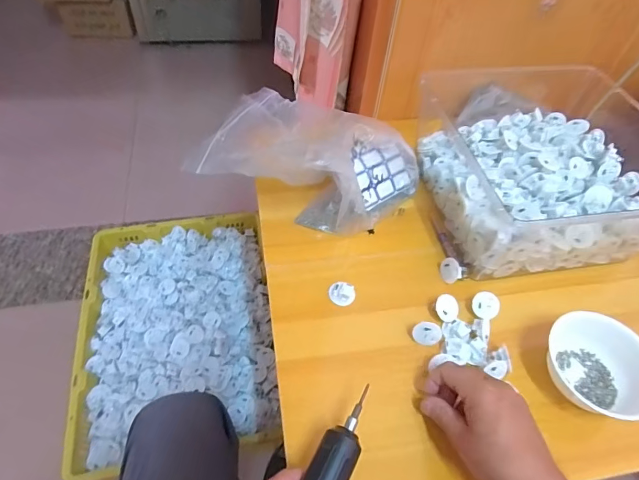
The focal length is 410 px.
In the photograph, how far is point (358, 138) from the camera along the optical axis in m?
0.569

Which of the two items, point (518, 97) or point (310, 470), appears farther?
point (518, 97)

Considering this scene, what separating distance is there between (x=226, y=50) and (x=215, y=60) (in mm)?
66

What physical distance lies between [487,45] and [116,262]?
806 millimetres

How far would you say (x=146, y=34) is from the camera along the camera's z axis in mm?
1696

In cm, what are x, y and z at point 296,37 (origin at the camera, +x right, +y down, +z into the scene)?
(-4.7, -40.8, 82.3)

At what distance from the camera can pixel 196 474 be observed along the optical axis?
0.470 m

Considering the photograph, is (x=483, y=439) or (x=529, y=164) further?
(x=529, y=164)

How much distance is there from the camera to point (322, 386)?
44.9cm

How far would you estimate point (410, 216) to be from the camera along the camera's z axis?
1.965 ft

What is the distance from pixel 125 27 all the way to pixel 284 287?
5.779 ft

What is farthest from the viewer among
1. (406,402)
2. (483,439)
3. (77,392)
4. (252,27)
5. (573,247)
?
(252,27)

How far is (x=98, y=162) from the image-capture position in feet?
6.350

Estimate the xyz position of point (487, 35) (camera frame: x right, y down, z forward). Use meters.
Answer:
(0.282, -0.341, 0.682)

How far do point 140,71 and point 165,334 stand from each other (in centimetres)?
145.6

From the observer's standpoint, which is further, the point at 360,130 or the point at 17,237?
the point at 17,237

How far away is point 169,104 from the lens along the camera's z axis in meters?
1.859

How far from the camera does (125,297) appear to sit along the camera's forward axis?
2.589 ft

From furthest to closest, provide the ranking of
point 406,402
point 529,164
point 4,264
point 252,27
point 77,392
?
point 252,27 > point 4,264 > point 77,392 > point 529,164 > point 406,402

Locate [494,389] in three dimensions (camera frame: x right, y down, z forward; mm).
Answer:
(161, 137, 375)

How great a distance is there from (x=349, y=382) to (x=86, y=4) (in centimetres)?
190.1

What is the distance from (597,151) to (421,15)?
1.074 feet

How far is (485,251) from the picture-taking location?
0.497 metres
